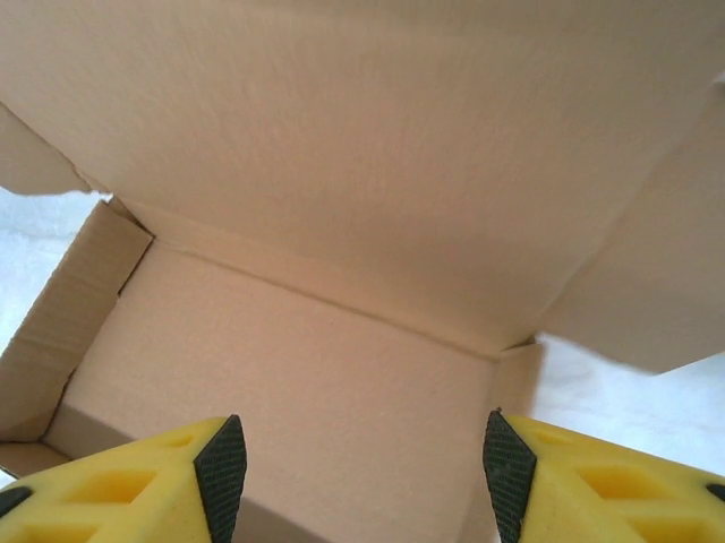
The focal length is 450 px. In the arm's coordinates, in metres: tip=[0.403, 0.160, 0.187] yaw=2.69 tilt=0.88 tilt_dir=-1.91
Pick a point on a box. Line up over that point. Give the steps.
Box: at (381, 192)
Spot straight below the gripper: (405, 457)
Error right in the image ≈ 0.002 m
Error up in the image ≈ 0.085 m
Image right, in the arm's axes = (cos(yaw), sin(yaw)) = (cos(2.69), sin(2.69)) = (-0.900, 0.436)
Image up, in the arm's axes = (-sin(yaw), cos(yaw)) = (-0.436, -0.900)
Move = error right × image right + error up × image up = 0.002 × (-0.900, 0.436) + 0.085 × (-0.436, -0.900) = (-0.039, -0.076) m
Goal = tip + move = (0.403, 0.160) + (-0.039, -0.076) = (0.364, 0.084) m
Length of the move = √((-0.039)² + (-0.076)²) = 0.085 m
Already lined up (within 0.02 m)? 0.085 ≥ 0.02, so no
